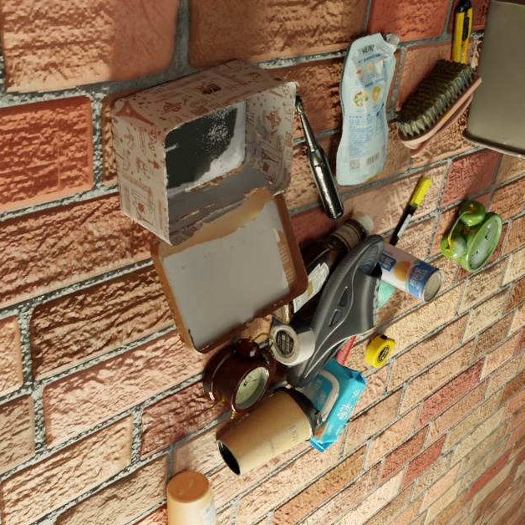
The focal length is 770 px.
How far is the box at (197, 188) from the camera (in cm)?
79.8
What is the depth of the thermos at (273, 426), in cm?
112.4
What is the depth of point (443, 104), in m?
1.056
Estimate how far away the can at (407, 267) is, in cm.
114.0
